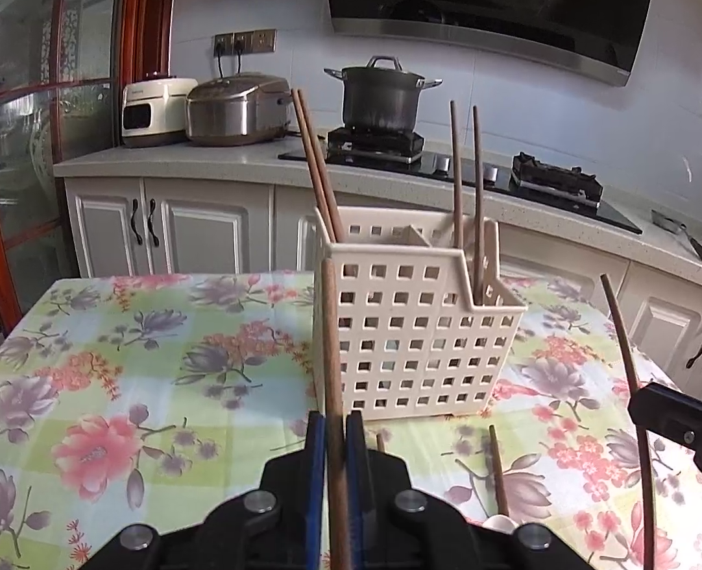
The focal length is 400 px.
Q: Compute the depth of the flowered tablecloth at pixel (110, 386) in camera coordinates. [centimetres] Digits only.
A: 30.1
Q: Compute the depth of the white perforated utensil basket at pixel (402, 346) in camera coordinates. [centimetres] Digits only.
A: 26.6
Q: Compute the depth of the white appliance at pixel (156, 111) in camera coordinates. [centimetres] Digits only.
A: 104.8
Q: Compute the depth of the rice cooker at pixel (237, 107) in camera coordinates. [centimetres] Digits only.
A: 98.6
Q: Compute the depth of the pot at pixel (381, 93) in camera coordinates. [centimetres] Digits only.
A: 87.4
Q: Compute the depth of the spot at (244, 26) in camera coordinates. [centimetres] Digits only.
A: 120.9
